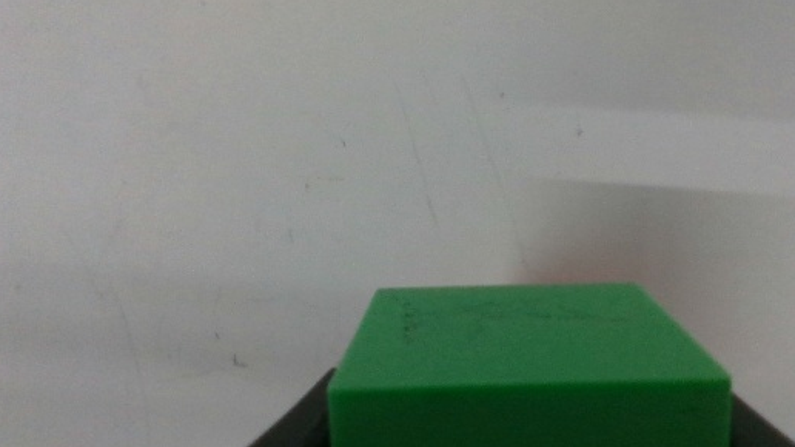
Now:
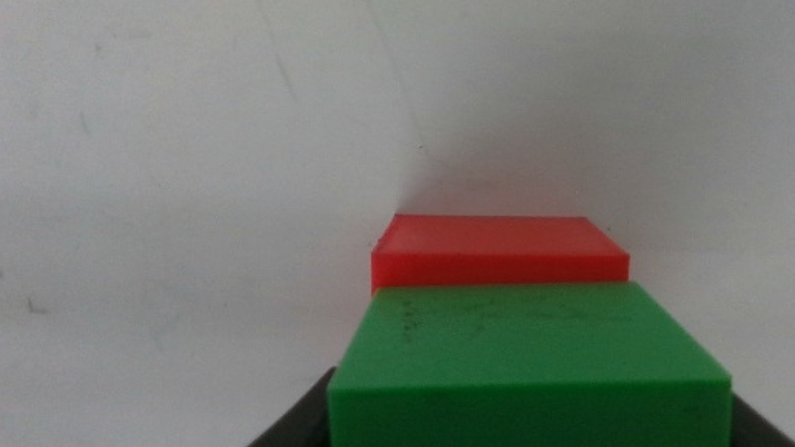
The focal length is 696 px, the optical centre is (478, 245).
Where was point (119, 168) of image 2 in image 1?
[310, 267]
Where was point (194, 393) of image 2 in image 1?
hidden
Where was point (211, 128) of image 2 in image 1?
[377, 242]
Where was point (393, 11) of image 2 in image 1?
[509, 167]
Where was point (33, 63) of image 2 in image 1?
[261, 194]
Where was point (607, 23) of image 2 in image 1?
[661, 180]
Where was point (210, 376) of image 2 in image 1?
hidden
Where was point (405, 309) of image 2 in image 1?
moved
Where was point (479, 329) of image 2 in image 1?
moved
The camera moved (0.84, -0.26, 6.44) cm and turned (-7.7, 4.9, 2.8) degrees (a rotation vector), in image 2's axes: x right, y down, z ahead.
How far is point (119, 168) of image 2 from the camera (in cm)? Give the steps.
Match in image 1: (310, 267)
Lens distortion: small
Without the rotation = (310, 267) rotated by (7.7, -4.9, -2.8) degrees = (244, 183)
Shift in x = 244 − 119 = 125 px
Pixels from centre = 244 − 478 = -234 px
Depth = (focal length × move right − pixels from centre × move ahead) / shift = (696 × 0.84 − (-234) × 6.44) / 125 = (584.64 − (-1506.96)) / 125 = 2091.6 / 125 = 16.7 cm
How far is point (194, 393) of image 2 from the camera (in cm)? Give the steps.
Match in image 1: hidden, so can't triangulate
Depth ≈ 18.4 cm
